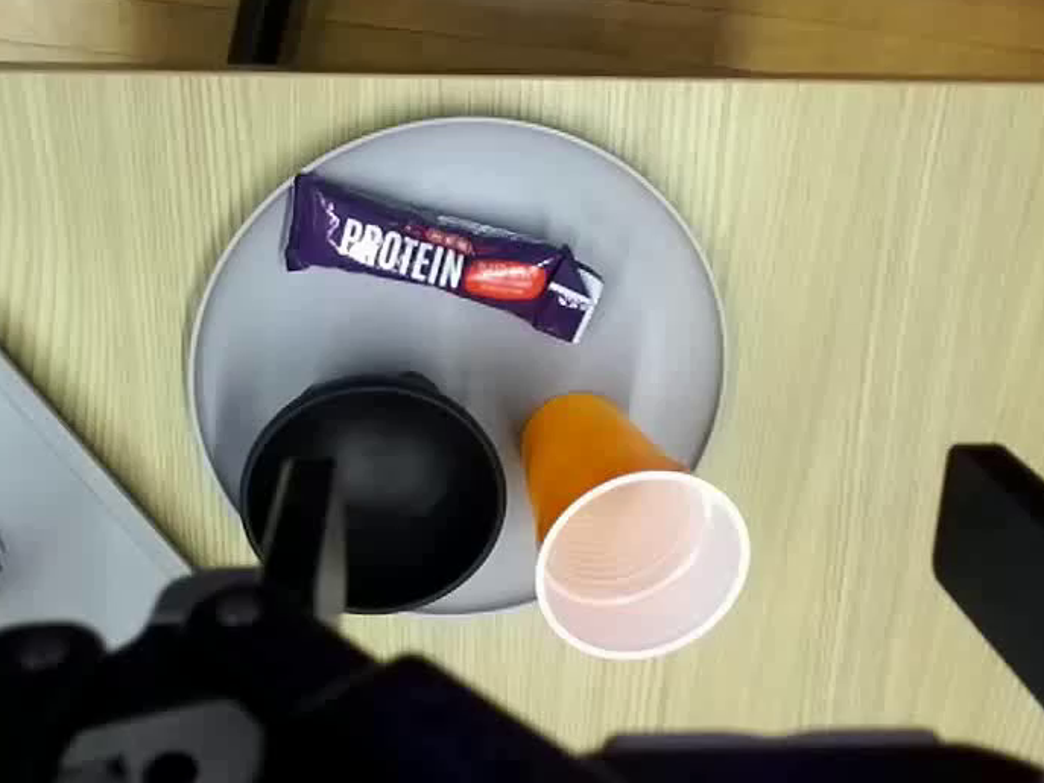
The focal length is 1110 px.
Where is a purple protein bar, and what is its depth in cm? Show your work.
Location: (438, 259)
Edges: (285, 218), (598, 298)
Size in pixels = sqrt((598 - 285)**2 + (298 - 218)**2) = 323 px
True size ~ 15.0 cm
Depth = focal length * true size / size in pixels = 1110 * 15.0 / 323 = 51.5 cm
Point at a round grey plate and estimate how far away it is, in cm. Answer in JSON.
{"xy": [651, 247], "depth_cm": 53.7}
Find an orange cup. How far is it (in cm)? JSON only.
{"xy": [582, 444], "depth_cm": 51.6}
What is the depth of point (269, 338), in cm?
54.0
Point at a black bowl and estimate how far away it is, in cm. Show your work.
Location: (400, 507)
Edges: (272, 421), (485, 558)
Size in pixels = sqrt((485 - 272)**2 + (558 - 421)**2) = 253 px
True size ~ 11.9 cm
Depth = focal length * true size / size in pixels = 1110 * 11.9 / 253 = 52.2 cm
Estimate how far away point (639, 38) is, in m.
1.286
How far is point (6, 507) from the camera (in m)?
0.564
